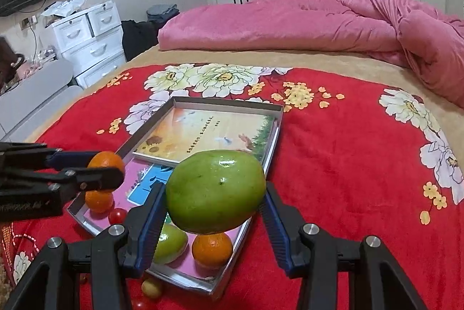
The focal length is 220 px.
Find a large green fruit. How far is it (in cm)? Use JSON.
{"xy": [215, 192], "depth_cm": 9.1}
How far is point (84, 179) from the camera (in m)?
0.130
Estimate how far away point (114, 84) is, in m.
0.628
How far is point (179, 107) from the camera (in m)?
0.440
